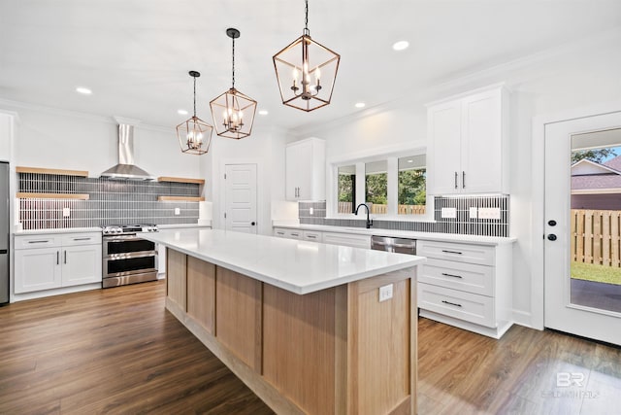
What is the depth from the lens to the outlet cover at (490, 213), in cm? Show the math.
Edges: (477, 213), (500, 213)
Actual size across the line of sight ~ 24.8 cm
Size in pixels = 500 - 477 = 23 px
Focal length ~ 290 px
Distance = focal length * actual size / size in pixels = 290 * 24.8 / 23 = 312.7 cm
